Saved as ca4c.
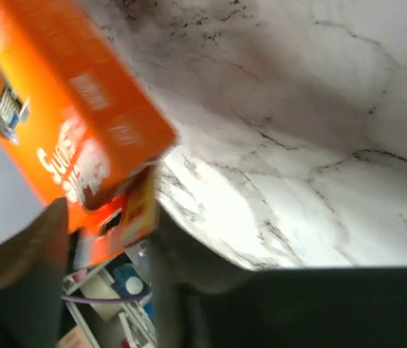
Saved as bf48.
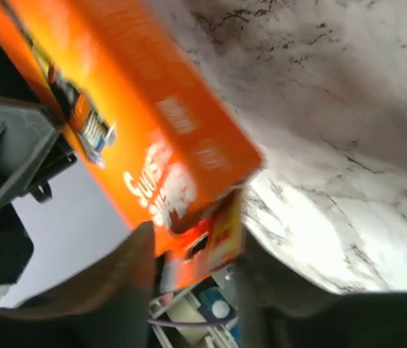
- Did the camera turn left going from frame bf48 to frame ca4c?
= no
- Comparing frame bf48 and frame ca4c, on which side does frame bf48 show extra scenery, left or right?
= left
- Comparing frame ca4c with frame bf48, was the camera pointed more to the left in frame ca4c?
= no
